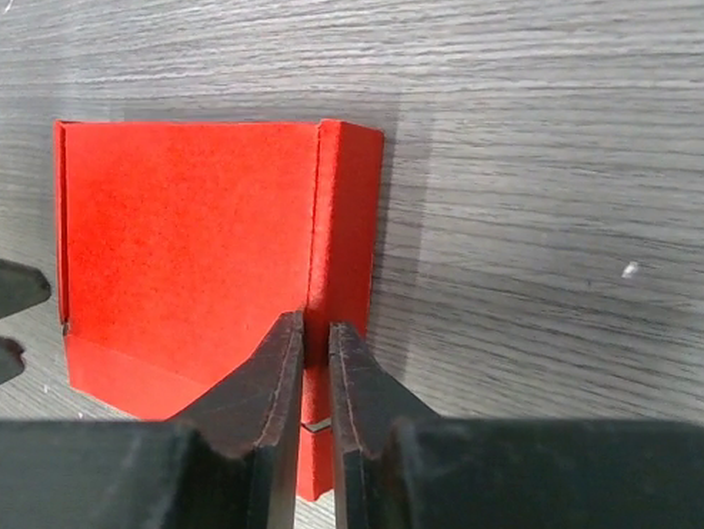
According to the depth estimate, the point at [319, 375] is 5.8 inches from the camera.
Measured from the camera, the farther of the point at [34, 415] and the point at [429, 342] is the point at [34, 415].
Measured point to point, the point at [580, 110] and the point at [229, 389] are 3.9 inches apart.
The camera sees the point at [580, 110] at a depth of 5.1 inches.
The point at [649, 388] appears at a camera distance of 4.9 inches.
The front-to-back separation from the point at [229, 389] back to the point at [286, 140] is 2.1 inches.
